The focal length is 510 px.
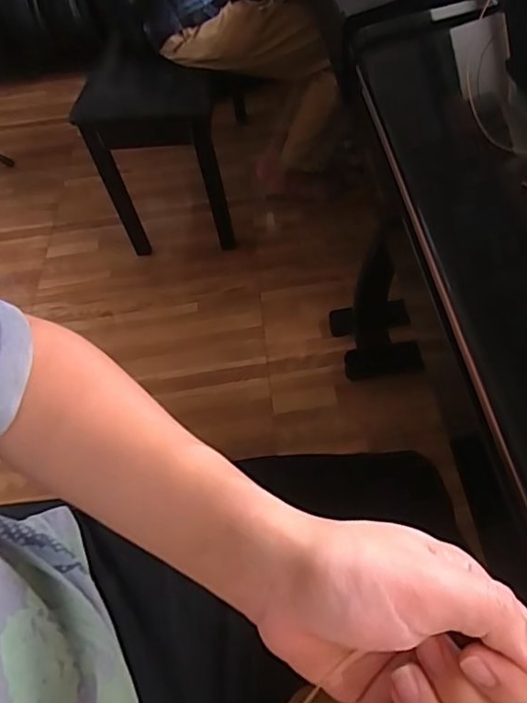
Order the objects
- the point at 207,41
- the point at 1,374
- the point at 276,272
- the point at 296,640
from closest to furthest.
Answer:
1. the point at 296,640
2. the point at 1,374
3. the point at 207,41
4. the point at 276,272

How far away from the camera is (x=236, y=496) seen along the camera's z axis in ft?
0.797

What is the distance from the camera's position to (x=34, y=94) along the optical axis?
221.2 centimetres

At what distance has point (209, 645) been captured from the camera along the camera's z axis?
409 mm

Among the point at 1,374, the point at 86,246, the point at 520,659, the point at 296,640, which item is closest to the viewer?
the point at 520,659

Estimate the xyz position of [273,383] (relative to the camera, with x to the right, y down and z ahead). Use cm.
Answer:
(2.8, 6.8, 125.6)

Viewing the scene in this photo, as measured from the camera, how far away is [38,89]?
220.6cm

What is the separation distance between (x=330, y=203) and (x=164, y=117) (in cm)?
63.1

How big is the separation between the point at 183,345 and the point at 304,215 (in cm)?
55.6

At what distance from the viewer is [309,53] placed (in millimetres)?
1195

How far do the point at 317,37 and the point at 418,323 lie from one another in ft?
2.483

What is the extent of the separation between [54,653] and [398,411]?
988 mm

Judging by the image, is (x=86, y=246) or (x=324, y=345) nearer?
(x=324, y=345)

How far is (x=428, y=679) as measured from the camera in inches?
8.26

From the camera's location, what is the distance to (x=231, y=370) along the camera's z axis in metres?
1.282

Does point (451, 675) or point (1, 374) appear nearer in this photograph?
point (451, 675)

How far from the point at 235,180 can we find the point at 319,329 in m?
0.662

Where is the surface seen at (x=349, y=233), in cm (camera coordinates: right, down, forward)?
(26.6, -36.8, 152.6)

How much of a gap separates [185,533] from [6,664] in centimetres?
9.3

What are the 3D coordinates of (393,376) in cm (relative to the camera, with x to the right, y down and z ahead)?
(30.4, 5.3, 118.0)

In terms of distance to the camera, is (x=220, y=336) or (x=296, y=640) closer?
(x=296, y=640)

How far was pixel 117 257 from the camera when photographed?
5.111 ft

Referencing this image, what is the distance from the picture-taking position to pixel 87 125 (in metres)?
1.159
